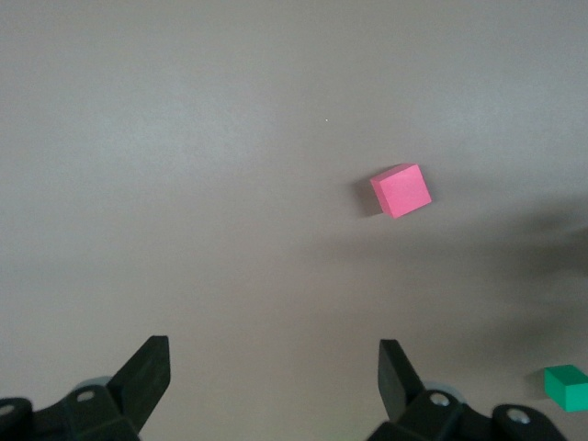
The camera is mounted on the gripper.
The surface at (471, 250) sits fifty-eight centimetres from the camera.
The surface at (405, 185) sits fifty centimetres from the camera.
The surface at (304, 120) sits fifty-four centimetres from the camera.
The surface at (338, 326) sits sixty centimetres from the camera.
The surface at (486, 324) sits sixty-one centimetres from the camera.
